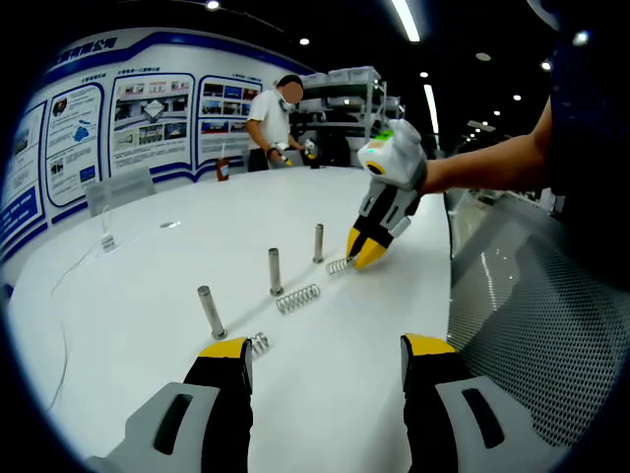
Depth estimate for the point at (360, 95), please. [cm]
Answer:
228 centimetres
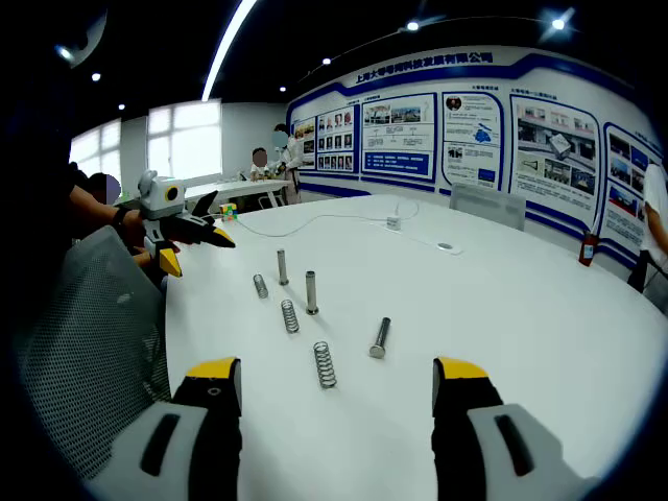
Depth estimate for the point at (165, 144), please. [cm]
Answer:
281 centimetres
